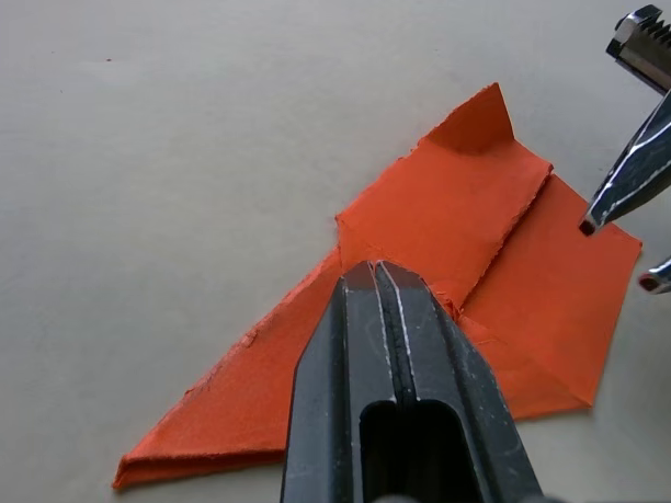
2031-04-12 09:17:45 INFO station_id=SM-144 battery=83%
The point at (179, 350) is how far from the spot at (473, 272)? I need it in cm. No need to be exact. Spell it out.
eight centimetres
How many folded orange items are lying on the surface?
One
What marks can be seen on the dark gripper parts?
The dark gripper parts have pale scuffs and worn, lighter edges.
The point at (219, 195) further away than the point at (44, 301)?
yes
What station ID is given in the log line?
SM-144
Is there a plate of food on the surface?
No, there isn't.
